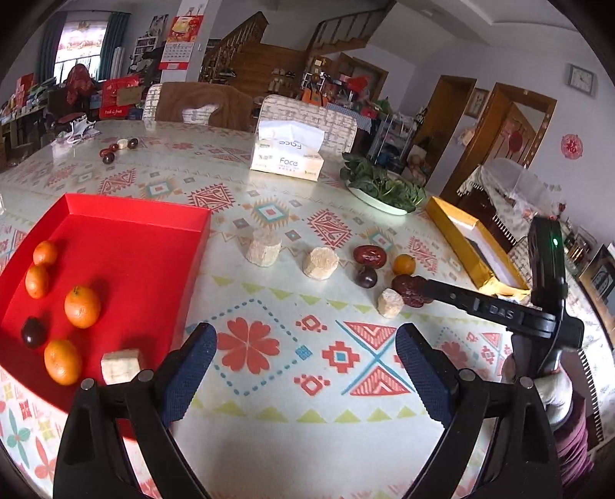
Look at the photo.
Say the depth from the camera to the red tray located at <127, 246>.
21.0 centimetres

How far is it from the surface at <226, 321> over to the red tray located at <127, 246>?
14.8 centimetres

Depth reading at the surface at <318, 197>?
43.0 centimetres

